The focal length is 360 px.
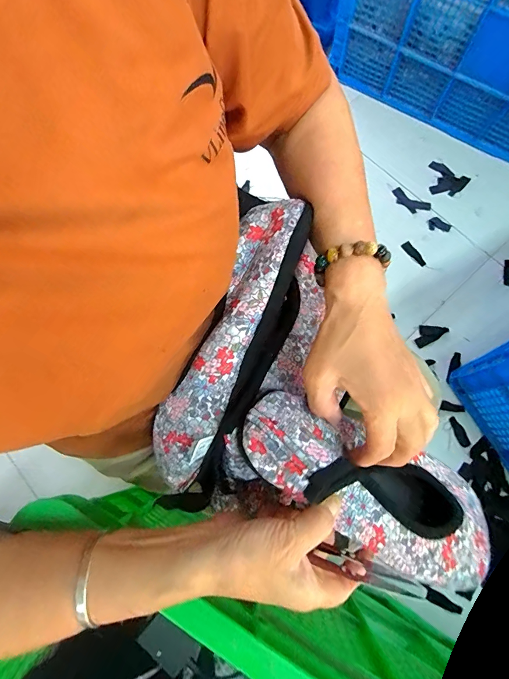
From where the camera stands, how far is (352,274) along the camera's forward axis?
0.823 ft

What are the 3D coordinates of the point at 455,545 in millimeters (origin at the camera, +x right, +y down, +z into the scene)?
(164, 169, 292)

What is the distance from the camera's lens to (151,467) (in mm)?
393

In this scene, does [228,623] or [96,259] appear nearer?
[96,259]

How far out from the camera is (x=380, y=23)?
0.900 m

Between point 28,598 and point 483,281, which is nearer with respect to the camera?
point 28,598

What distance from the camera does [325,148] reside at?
0.279 metres

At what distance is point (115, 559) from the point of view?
0.779ft

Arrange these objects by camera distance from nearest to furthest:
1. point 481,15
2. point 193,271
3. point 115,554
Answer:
point 193,271
point 115,554
point 481,15

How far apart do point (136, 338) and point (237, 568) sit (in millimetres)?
158

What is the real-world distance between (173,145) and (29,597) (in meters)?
0.284

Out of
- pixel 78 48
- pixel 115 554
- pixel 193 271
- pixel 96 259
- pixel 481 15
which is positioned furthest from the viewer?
pixel 481 15

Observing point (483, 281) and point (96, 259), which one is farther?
point (483, 281)

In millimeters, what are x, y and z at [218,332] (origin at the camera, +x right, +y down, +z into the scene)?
(-28, -5, 280)

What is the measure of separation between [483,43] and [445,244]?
17.46 inches

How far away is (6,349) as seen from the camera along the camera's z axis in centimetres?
18.1

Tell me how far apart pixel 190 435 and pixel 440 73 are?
111.4cm

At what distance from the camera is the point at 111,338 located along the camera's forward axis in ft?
0.685

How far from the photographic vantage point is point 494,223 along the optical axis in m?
0.959

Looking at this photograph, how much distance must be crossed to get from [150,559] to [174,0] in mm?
303

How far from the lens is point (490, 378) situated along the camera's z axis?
73.5cm

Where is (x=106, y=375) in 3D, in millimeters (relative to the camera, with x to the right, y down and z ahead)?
(-92, 23, 221)

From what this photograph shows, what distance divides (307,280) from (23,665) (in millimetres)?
643
